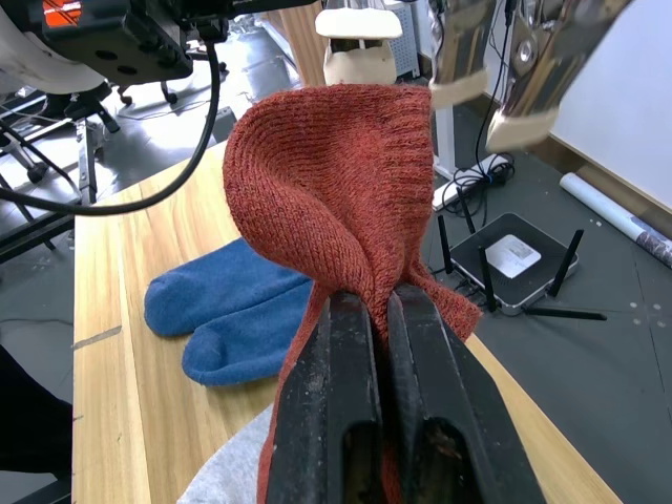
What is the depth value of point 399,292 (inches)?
about 3.5 in
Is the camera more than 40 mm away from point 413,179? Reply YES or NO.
YES
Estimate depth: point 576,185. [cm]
about 122.2 cm
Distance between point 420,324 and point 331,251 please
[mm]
about 28 mm
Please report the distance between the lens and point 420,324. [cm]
about 7.4 cm
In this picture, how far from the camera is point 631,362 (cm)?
about 88.7 cm
